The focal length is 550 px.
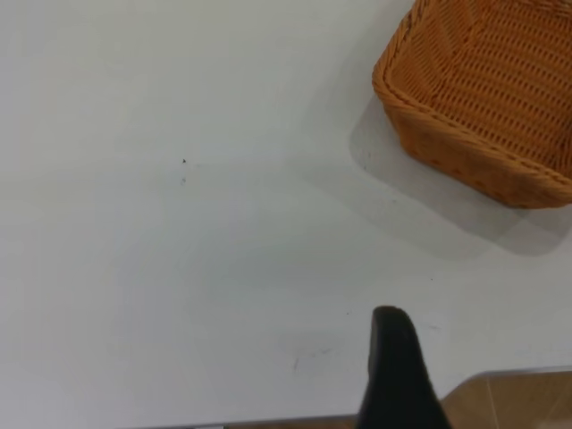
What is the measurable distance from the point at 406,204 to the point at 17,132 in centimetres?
36.4

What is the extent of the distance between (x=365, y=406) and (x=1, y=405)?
402 mm

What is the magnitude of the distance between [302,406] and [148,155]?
0.260m

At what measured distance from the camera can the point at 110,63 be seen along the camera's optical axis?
0.553m

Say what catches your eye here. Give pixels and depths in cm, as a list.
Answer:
- brown floor (518, 402): 111.1 cm

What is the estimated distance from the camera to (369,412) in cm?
8.6

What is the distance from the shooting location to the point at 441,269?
0.450 m

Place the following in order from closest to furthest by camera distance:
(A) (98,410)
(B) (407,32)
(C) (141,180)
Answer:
(A) (98,410) → (B) (407,32) → (C) (141,180)

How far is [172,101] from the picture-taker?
53.2 centimetres

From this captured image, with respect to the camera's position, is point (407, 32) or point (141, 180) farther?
point (141, 180)

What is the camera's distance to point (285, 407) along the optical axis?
0.401m

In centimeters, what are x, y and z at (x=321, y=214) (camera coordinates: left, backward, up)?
(-2.5, -47.4, 0.6)

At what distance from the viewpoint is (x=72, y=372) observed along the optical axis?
1.359ft

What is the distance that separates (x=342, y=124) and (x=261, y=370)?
24.0 centimetres

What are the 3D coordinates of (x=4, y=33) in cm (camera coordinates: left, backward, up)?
(29.9, -57.2, 19.5)

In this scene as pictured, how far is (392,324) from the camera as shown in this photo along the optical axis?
0.380 ft

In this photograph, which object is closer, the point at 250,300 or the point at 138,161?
the point at 250,300

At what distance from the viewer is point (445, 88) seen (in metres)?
0.523
